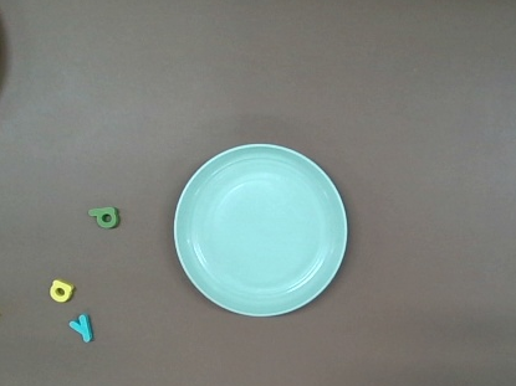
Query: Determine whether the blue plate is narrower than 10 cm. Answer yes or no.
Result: No.
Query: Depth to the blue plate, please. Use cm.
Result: 57.4 cm.
